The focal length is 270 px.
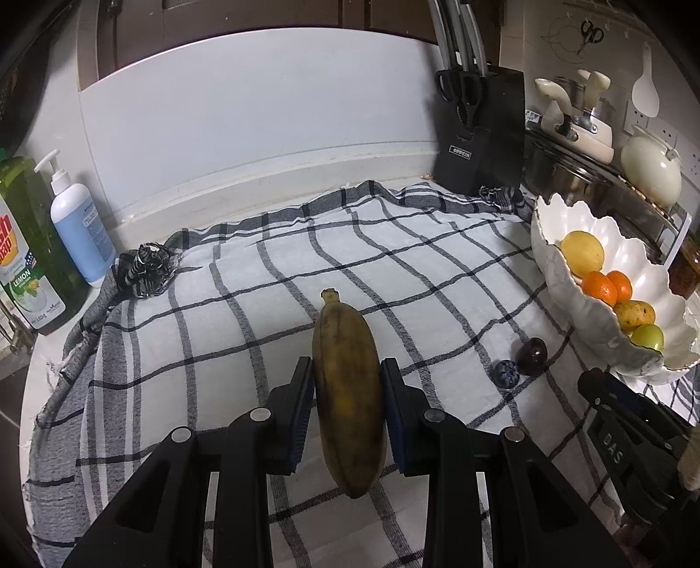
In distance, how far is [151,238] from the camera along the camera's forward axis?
0.956ft

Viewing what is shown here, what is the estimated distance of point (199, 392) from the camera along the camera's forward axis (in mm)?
163

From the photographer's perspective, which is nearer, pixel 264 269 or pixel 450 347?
pixel 450 347

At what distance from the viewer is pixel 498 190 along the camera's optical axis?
0.350 metres

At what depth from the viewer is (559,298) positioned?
0.185 metres

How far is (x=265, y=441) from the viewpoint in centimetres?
6.6

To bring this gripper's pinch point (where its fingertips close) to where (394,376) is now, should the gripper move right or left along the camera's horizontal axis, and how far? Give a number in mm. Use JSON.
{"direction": "right", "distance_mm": 19}

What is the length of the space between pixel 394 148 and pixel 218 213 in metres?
0.291

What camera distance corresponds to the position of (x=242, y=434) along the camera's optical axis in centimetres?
6.3

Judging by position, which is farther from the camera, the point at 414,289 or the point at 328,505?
the point at 414,289

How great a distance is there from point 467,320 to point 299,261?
0.166 meters

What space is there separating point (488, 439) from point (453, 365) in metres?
0.121

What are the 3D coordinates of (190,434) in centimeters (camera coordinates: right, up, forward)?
(-4.5, -4.0, 6.1)

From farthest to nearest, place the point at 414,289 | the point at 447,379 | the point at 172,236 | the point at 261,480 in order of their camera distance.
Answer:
the point at 172,236 → the point at 414,289 → the point at 447,379 → the point at 261,480

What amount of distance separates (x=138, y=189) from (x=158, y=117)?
100mm

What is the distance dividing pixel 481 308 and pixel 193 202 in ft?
1.168

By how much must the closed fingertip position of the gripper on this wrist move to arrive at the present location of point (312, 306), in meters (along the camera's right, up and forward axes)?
(-0.029, 0.026, 0.091)

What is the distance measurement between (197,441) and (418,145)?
1.601 feet

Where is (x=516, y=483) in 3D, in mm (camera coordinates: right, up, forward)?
(40, -44, 43)

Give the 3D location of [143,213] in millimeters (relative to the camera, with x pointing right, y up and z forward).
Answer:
(-273, 112, 273)

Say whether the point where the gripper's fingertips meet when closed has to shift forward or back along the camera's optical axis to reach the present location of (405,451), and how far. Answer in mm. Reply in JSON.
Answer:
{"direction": "back", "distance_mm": 67}

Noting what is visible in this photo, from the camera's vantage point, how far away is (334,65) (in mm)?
259

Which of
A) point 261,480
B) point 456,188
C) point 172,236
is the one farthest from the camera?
point 456,188

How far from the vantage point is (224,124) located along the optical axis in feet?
0.863

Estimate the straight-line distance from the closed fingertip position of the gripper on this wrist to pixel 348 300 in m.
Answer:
0.101

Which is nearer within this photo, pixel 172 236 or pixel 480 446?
pixel 480 446

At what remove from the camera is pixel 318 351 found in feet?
0.376
